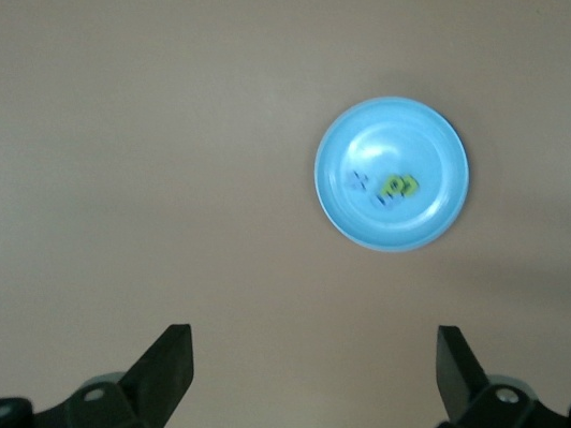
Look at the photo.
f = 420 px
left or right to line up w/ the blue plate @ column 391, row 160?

The answer is right.

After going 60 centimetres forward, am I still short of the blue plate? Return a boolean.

false

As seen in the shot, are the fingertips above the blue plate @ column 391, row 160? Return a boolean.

False.

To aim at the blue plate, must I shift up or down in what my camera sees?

It's up.

